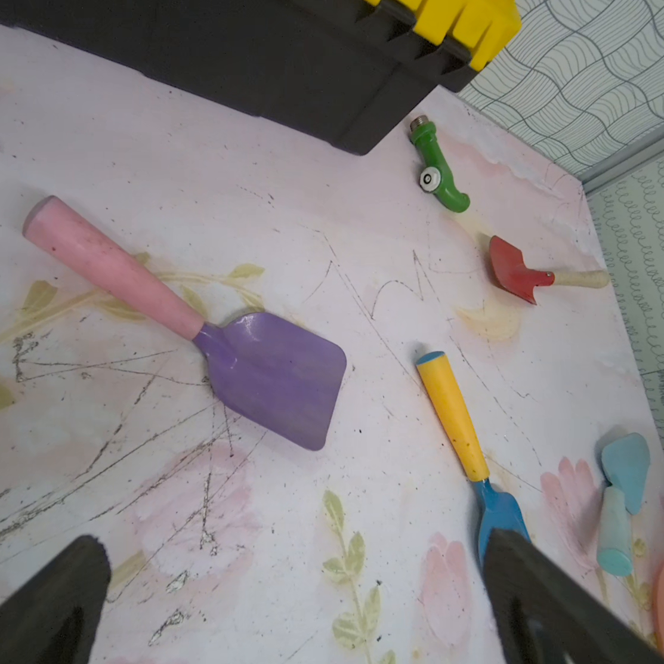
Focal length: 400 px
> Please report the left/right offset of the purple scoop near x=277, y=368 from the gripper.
1.2 cm to the left
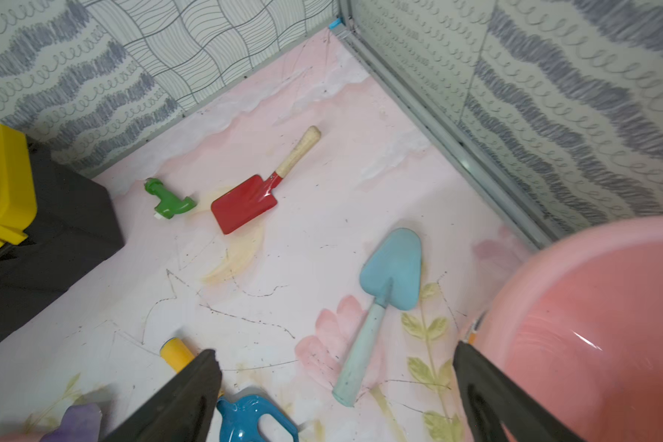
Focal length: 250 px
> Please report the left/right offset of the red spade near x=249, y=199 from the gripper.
13.8 cm to the left
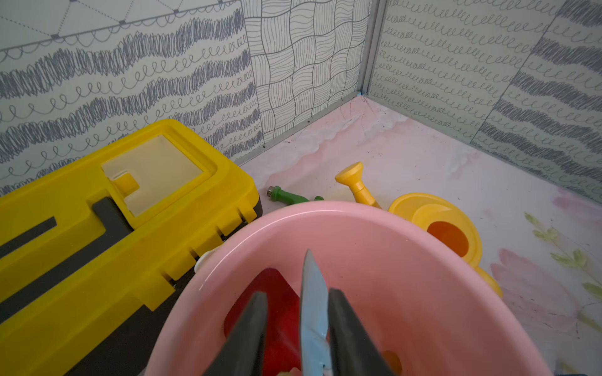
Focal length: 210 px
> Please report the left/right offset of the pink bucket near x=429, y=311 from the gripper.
10.8 cm to the right
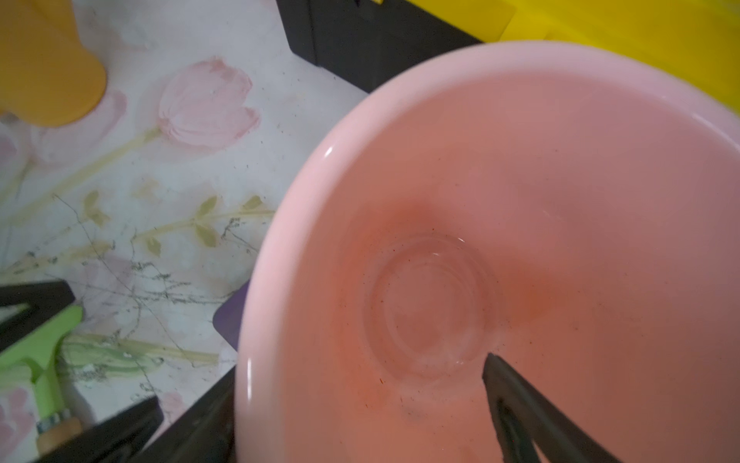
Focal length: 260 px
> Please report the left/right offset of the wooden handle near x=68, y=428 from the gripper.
23.9 cm to the left
